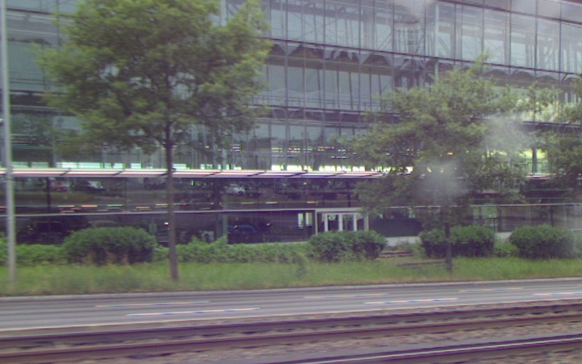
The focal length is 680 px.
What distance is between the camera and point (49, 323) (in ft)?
34.4

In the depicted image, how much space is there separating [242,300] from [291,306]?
8.85ft

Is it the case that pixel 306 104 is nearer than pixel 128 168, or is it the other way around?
pixel 128 168

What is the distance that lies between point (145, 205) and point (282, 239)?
8248 millimetres

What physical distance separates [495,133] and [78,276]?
1575 centimetres

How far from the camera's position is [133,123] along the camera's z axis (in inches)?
794

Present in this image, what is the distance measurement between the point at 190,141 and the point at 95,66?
12.4 feet

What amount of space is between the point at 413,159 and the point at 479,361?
17.5m

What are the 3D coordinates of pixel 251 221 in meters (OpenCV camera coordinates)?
(-2.63, 2.60, 46.25)

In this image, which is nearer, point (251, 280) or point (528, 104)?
point (251, 280)

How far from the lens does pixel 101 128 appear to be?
20094 millimetres

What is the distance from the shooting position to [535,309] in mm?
12074

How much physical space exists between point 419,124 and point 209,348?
800 inches

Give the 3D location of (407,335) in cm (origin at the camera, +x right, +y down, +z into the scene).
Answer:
(167, 210, 960)

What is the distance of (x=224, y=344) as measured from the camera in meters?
8.89

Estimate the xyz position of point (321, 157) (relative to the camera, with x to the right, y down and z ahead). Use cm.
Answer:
(187, -137, 4129)

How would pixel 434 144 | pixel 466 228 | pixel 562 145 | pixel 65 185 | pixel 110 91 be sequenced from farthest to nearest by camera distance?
pixel 65 185, pixel 466 228, pixel 562 145, pixel 434 144, pixel 110 91

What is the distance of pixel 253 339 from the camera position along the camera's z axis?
365 inches

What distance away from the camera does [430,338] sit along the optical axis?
367 inches

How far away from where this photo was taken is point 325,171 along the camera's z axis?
41277 millimetres

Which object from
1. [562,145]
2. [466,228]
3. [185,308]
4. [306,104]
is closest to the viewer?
[185,308]

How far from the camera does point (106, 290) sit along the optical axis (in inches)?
807

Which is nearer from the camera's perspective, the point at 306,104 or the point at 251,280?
the point at 251,280
